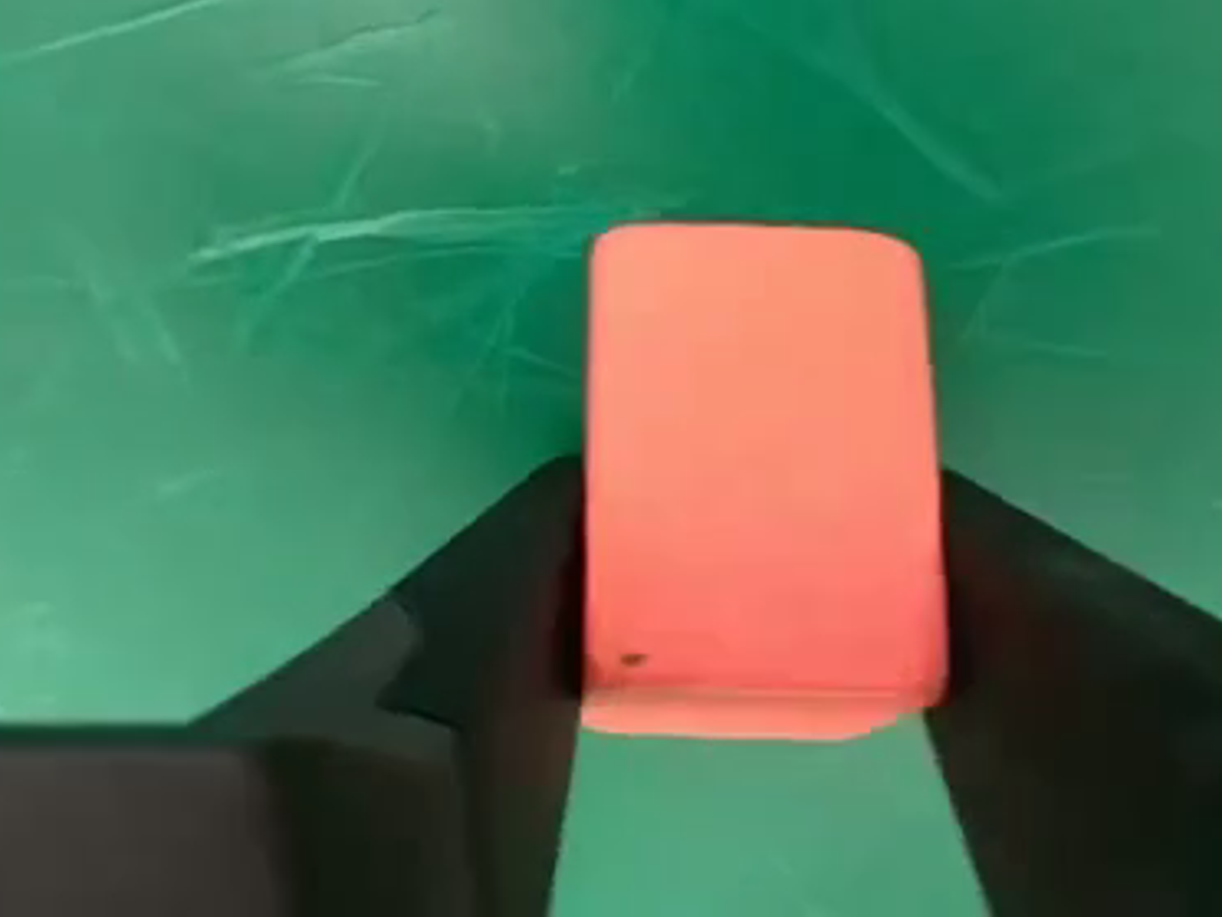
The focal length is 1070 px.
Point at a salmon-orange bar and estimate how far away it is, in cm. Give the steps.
Position in the image: (760, 517)
Opposite edges: (589, 481), (937, 481)
Apparent span = 937 - 589 = 348 px
True span ≈ 2.8 cm
Depth = focal length × true span / apparent span = 1070 × 2.8 / 348 = 8.6 cm
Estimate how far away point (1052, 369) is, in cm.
13.1
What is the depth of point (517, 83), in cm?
11.9
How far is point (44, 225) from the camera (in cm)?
12.2
